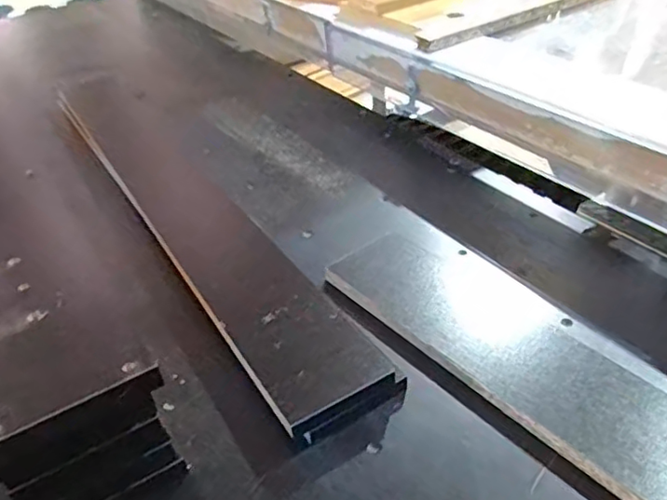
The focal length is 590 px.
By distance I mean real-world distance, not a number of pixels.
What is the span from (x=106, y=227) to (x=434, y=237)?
368mm

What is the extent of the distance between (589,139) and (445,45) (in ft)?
0.802

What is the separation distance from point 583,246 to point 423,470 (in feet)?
1.115

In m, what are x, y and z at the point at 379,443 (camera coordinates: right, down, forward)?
(0.034, 0.141, 0.427)

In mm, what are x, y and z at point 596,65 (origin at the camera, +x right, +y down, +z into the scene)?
(306, -213, 691)

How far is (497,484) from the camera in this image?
39.6 centimetres

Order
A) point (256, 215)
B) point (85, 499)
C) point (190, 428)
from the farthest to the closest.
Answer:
1. point (256, 215)
2. point (190, 428)
3. point (85, 499)

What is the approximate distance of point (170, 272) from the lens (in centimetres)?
60.2

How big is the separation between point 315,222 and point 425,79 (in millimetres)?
241

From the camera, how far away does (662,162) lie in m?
0.524

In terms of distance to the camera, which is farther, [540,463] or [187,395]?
[187,395]

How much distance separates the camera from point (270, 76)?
106.5cm

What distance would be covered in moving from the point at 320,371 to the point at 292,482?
0.085 meters

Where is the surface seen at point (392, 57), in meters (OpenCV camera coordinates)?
(0.076, -0.247, 0.773)

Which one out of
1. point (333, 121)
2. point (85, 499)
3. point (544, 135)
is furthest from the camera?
point (333, 121)

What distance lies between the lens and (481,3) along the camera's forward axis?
2.740ft

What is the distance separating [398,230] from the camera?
62.7 centimetres

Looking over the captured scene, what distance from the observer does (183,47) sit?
4.376 ft

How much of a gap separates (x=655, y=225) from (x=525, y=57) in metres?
0.255

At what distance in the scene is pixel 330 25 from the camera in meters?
0.881

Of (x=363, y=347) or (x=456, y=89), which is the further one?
(x=456, y=89)

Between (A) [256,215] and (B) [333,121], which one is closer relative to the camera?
(A) [256,215]

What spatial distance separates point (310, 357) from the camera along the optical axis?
46.4 centimetres
